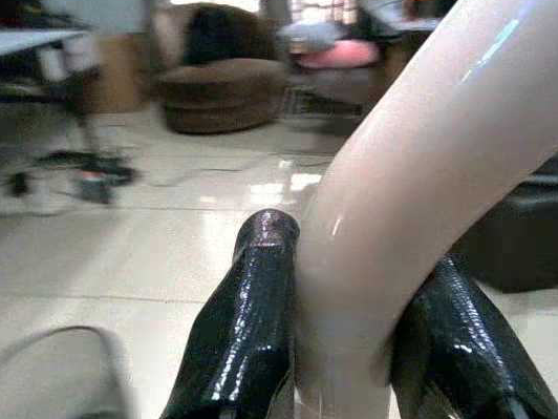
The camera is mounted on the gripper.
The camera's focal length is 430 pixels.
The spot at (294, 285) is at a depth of 0.075 m.
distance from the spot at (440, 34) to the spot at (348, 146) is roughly 0.022 m
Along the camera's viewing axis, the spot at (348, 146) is 0.069 m out.
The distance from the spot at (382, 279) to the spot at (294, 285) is 0.017 m.
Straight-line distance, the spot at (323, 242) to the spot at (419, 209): 0.016 m.
